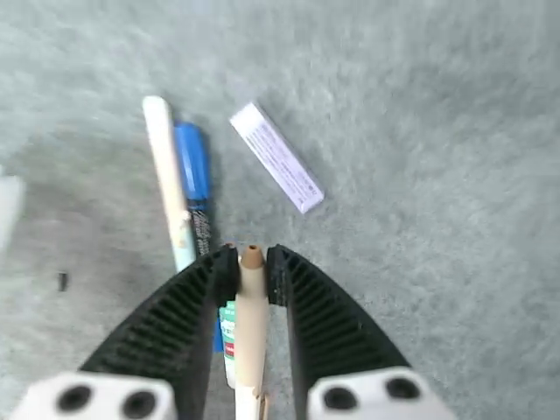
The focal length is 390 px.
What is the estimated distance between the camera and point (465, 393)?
0.247 metres

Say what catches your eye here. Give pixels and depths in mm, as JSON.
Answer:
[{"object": "eraser", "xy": [277, 157], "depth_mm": 196}]

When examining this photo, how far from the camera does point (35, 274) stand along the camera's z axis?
0.798ft

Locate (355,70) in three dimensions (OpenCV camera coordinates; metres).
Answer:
(0.033, -0.068, 0.192)

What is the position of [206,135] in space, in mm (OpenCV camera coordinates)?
(-42, -40, 208)

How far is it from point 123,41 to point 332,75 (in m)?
0.104

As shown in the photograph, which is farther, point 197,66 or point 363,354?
point 197,66

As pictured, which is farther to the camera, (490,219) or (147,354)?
(490,219)

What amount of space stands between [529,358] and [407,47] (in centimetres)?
19.4

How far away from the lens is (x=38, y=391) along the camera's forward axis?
0.236 feet

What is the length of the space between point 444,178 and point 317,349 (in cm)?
14.6

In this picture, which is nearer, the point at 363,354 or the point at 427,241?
the point at 363,354

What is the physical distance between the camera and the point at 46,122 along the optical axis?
21.3 centimetres

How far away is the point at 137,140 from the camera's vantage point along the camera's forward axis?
21.2cm

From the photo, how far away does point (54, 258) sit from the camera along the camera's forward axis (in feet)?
0.785

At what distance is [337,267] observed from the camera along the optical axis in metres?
0.227

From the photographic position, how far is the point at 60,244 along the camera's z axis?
23.6 centimetres

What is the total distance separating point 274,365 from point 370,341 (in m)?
0.178
